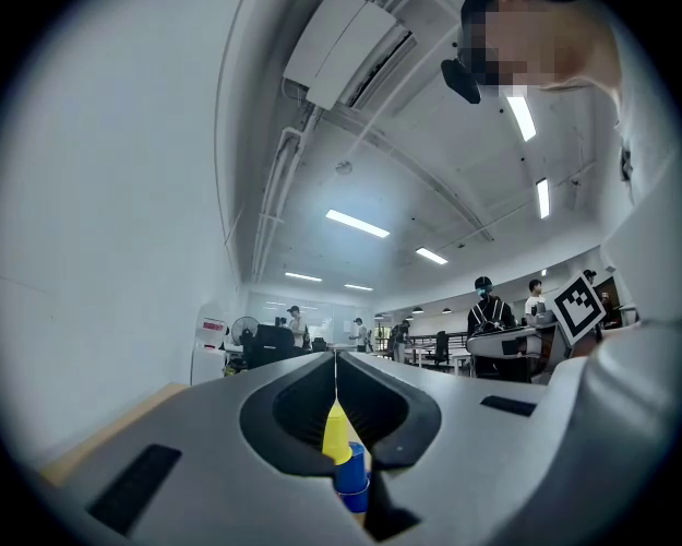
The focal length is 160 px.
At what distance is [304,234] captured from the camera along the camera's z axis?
432.7 cm

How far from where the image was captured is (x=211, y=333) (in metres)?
1.28

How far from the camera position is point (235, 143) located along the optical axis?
1.08 m

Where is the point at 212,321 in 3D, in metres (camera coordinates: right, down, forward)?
(-1.241, 0.476, 1.316)

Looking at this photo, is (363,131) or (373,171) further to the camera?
(373,171)

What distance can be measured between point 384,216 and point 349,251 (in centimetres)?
181.0

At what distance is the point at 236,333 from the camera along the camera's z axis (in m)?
3.76

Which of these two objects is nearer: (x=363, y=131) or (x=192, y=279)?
(x=192, y=279)

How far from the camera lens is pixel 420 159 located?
2062 mm

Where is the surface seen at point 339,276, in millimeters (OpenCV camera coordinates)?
(-41, 140, 5954)

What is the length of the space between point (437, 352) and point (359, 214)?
4.15 metres

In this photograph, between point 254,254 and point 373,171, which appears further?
point 254,254

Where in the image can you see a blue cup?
(354, 478)

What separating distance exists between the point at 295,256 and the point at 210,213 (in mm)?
4414

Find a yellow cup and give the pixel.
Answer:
(335,437)

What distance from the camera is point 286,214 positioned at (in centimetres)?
359.4

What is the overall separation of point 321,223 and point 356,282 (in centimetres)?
286.2

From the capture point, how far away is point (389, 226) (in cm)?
392.1

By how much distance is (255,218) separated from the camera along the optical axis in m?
3.38
